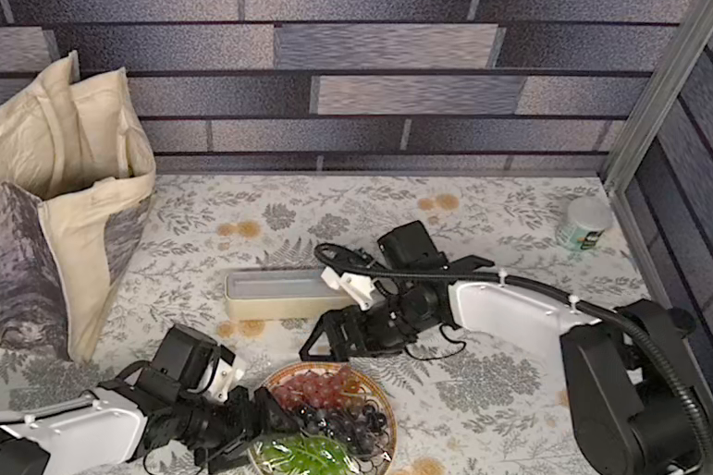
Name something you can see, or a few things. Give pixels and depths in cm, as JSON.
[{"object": "white green small can", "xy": [587, 218], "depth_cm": 108.5}]
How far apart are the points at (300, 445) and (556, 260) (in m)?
0.553
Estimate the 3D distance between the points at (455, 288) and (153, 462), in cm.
47.0
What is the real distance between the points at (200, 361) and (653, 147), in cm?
91.9
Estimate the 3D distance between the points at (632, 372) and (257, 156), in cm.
82.4
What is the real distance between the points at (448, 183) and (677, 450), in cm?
75.6
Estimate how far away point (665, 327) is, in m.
0.543
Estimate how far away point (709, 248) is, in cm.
101.6
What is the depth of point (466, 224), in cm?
116.8
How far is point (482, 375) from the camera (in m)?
0.980
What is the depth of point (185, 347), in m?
0.740
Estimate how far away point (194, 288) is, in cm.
108.1
